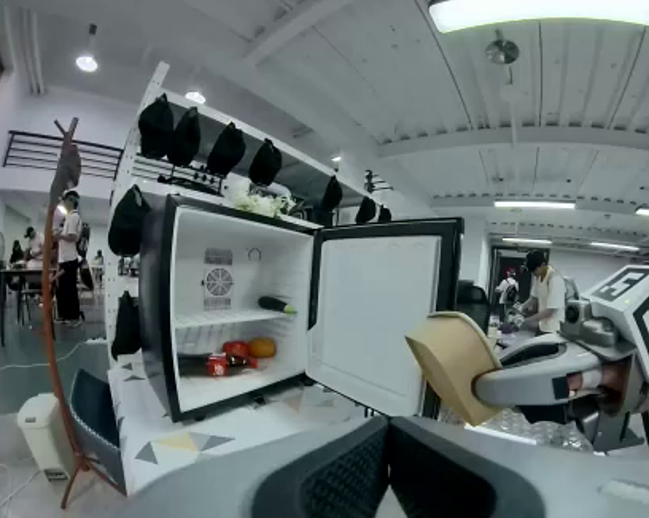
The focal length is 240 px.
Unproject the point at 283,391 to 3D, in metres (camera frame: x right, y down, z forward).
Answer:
(-0.137, 0.388, 0.663)

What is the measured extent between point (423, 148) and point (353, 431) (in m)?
3.260

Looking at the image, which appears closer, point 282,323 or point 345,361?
point 345,361

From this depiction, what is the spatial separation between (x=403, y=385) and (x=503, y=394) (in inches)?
14.48

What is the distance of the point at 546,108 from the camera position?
153.1cm

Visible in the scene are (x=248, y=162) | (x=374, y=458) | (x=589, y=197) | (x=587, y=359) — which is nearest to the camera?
(x=374, y=458)

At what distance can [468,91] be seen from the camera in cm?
178.7

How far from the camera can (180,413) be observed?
448 millimetres

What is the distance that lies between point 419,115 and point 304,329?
2.674 metres

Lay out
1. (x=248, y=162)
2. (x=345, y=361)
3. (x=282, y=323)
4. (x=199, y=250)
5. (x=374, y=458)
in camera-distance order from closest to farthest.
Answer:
(x=374, y=458), (x=345, y=361), (x=199, y=250), (x=282, y=323), (x=248, y=162)

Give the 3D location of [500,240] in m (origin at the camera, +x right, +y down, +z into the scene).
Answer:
(3.075, -0.443, 3.569)

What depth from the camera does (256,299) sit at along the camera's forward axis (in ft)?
2.765

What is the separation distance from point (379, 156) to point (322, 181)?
5.656ft

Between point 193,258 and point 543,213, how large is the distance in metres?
4.754

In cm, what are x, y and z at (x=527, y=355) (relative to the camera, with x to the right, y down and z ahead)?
(19.2, 8.9, 16.4)

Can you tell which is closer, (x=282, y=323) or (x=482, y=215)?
(x=282, y=323)

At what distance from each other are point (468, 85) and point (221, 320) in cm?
254.0

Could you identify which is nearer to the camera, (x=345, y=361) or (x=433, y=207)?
(x=345, y=361)

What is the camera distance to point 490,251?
3.586 m

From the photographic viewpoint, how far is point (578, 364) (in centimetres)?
10.0

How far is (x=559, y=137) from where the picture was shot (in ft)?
5.337

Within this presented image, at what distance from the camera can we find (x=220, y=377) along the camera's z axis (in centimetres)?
61.5

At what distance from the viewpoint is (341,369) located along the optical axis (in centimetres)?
60.0
